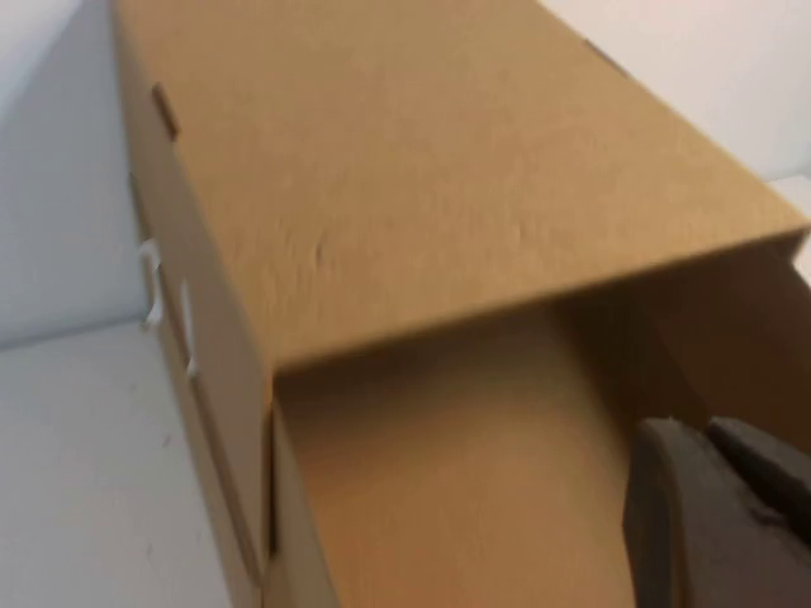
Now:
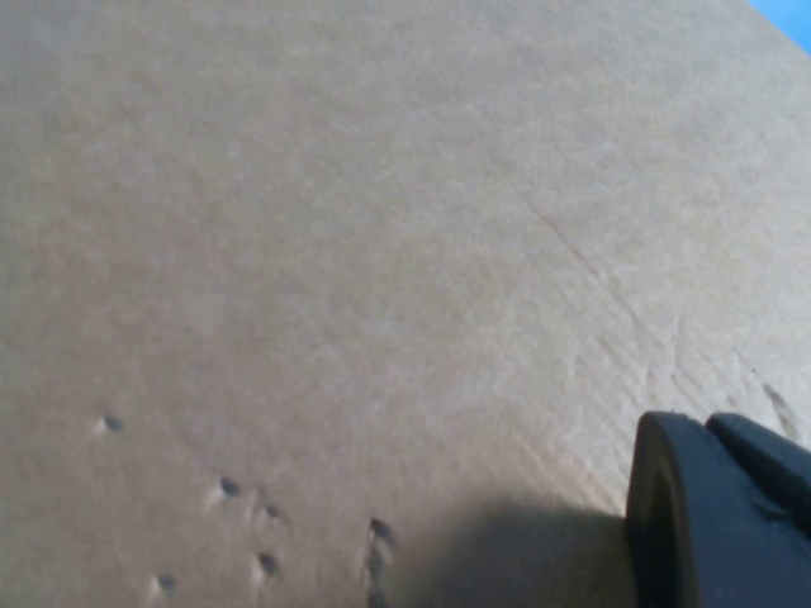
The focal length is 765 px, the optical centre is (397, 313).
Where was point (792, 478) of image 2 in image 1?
on the gripper
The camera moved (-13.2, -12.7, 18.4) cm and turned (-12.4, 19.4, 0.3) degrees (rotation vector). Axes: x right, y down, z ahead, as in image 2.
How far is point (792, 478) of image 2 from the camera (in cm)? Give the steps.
Same point in image 1: it moves with the camera, so can't triangulate
Depth ≈ 9.4 cm
